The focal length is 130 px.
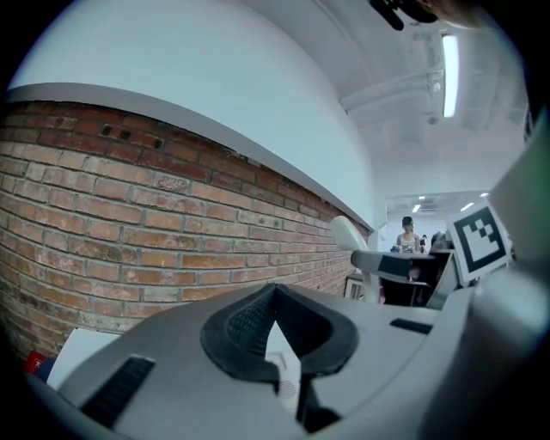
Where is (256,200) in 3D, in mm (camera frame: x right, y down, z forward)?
(-80, -85, 556)

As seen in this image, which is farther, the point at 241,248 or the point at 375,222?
the point at 375,222

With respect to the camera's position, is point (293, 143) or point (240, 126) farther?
point (293, 143)

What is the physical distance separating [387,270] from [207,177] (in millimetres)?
521

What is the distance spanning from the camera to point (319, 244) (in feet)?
2.98

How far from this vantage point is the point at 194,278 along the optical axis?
1.232ft

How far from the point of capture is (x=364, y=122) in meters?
1.69

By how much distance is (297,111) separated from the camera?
21.78 inches

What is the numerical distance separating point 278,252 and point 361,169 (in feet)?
5.25

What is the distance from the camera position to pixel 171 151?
329 mm

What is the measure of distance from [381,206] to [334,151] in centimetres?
237.0

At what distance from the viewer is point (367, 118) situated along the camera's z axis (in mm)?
1587

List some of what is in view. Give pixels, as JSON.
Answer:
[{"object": "person", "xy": [407, 231]}, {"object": "raised handset", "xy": [349, 234]}]

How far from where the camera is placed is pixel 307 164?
0.57m

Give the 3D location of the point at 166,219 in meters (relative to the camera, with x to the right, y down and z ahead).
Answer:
(-0.332, -0.002, 0.329)

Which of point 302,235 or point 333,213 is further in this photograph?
point 333,213

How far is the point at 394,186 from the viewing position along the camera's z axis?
2192mm

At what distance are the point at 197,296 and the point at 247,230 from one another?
31.1 cm
